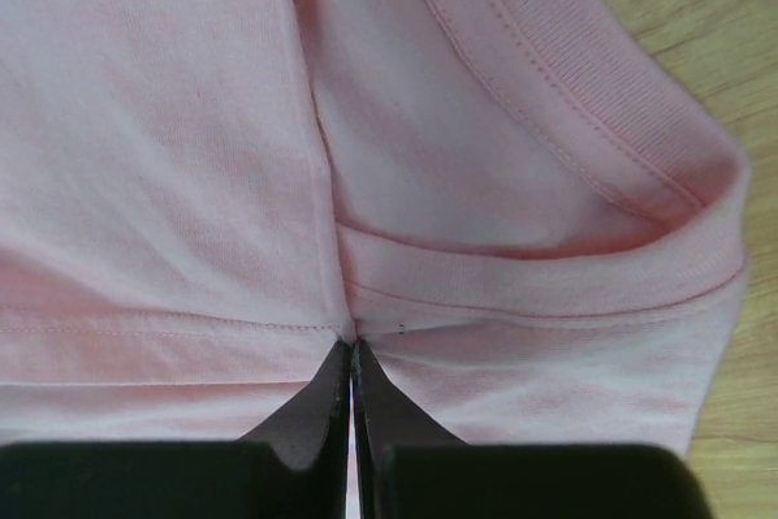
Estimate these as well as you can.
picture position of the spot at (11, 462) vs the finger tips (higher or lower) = lower
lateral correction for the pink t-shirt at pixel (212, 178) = left
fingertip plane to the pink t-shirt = 17 mm
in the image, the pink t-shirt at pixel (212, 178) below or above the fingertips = above
